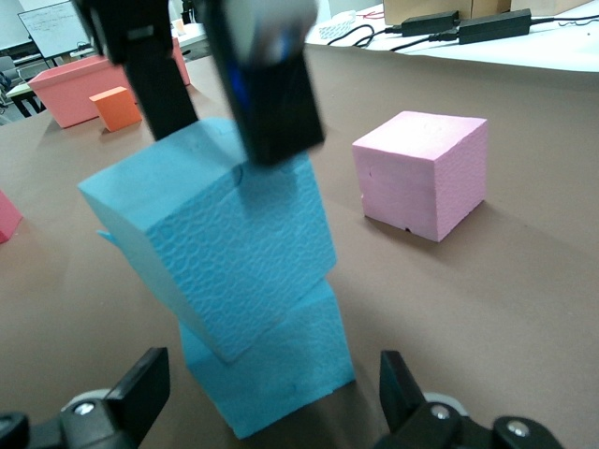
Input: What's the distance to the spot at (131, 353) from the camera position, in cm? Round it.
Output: roughly 23 centimeters
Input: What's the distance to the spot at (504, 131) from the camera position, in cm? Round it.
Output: roughly 34 centimeters
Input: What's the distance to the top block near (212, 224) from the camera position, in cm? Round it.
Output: roughly 11 centimeters
